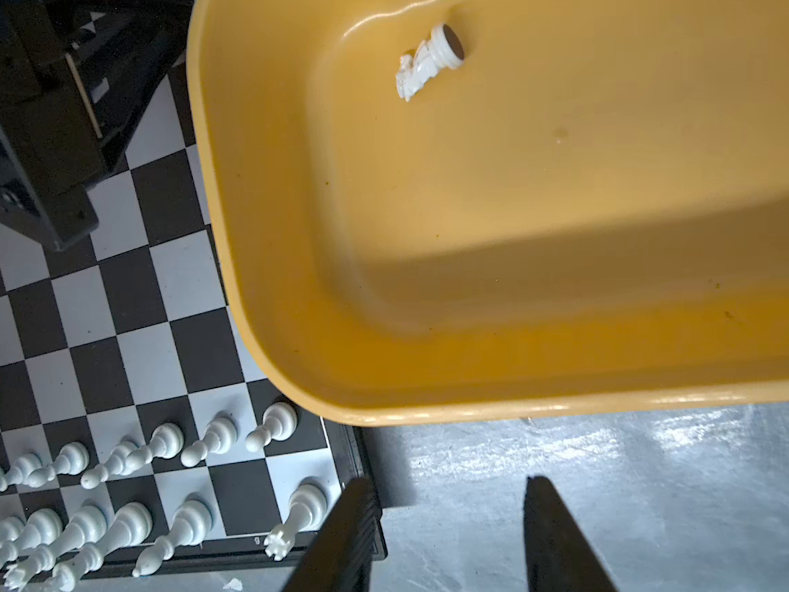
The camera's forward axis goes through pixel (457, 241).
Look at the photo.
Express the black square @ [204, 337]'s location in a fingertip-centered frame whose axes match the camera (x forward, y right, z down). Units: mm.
(131, -117, -5)
